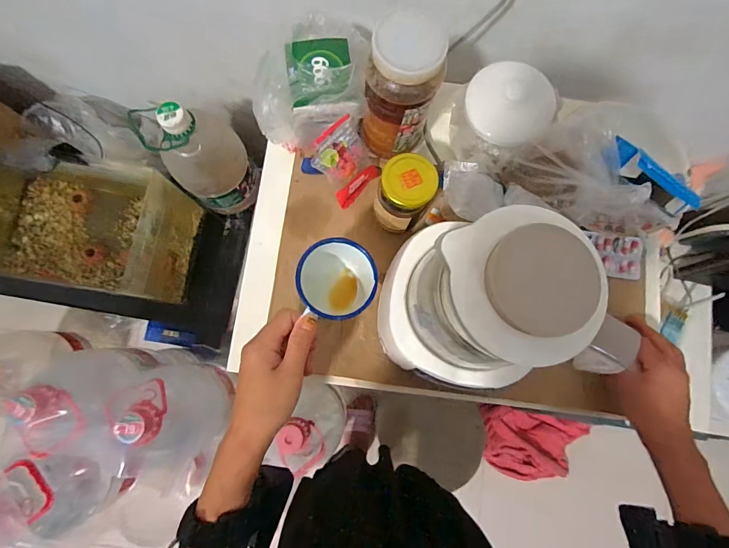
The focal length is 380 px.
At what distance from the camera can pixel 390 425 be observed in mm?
1066

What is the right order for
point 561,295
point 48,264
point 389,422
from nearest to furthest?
1. point 561,295
2. point 48,264
3. point 389,422

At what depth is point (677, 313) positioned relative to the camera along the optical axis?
3.013 ft

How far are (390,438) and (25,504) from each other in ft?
2.492

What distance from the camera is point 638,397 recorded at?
1.323 feet

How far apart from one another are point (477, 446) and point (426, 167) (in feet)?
2.843

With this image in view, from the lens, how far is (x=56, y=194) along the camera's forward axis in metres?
0.848

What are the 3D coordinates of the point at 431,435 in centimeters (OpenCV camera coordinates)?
(18.0, 43.2, 102.5)

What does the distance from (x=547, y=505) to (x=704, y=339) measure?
2.173 feet

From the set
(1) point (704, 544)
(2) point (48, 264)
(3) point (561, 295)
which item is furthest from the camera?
(2) point (48, 264)

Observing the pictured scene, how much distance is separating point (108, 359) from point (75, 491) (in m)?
0.239

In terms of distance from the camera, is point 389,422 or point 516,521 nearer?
point 389,422

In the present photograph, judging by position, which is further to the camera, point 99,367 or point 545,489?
point 545,489

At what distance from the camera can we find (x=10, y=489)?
570 millimetres

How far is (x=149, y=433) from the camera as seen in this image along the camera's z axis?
1.937ft

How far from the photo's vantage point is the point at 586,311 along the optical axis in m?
0.250

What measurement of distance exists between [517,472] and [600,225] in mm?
1003

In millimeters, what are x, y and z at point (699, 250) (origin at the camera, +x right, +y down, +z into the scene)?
(867, -61, 993)

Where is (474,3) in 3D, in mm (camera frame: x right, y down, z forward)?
(151, -371, 527)

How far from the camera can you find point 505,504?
1.201 meters

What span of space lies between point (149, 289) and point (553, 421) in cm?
119.1

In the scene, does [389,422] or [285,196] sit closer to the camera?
[285,196]

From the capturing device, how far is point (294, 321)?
1.185 feet
